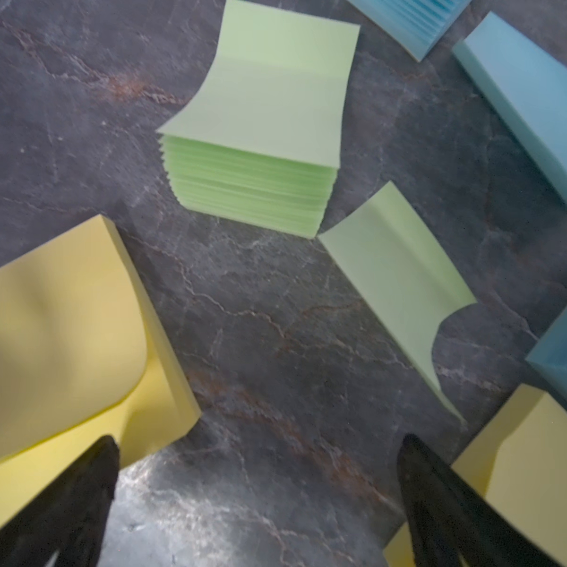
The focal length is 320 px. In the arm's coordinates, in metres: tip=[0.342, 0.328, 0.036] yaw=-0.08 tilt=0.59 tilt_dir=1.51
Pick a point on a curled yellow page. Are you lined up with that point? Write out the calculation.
Curled yellow page: pixel (30, 345)
Where the gripper would land: (257, 430)
Offset right in the image ≈ -0.083 m
Offset up in the image ≈ 0.028 m
Image right, in the arm's axes = (cos(yaw), sin(yaw)) = (cos(-0.08), sin(-0.08)) = (0.997, -0.080)
Image up, in the arm's axes = (-sin(yaw), cos(yaw)) = (0.080, 0.997)
Move = offset right × image right + offset up × image up = -0.083 × (0.997, -0.080) + 0.028 × (0.080, 0.997) = (-0.081, 0.035) m
Target = tip + move = (0.342, 0.328) + (-0.081, 0.035) = (0.261, 0.363) m
Distance to move = √((-0.081)² + 0.035²) = 0.088 m
Lined up (within 0.02 m)? 0.088 ≥ 0.02, so no
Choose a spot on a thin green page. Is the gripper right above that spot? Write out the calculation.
Thin green page: pixel (383, 246)
Where the gripper would land: (257, 430)
Offset right in the image ≈ 0.048 m
Offset up in the image ≈ 0.064 m
Image right, in the arm's axes = (cos(yaw), sin(yaw)) = (cos(-0.08), sin(-0.08)) = (0.997, -0.080)
Image up, in the arm's axes = (-sin(yaw), cos(yaw)) = (0.080, 0.997)
Move = offset right × image right + offset up × image up = 0.048 × (0.997, -0.080) + 0.064 × (0.080, 0.997) = (0.053, 0.060) m
Target = tip + move = (0.342, 0.328) + (0.053, 0.060) = (0.395, 0.388) m
Distance to move = √(0.053² + 0.060²) = 0.080 m
Lined up (within 0.02 m)? 0.080 ≥ 0.02, so no
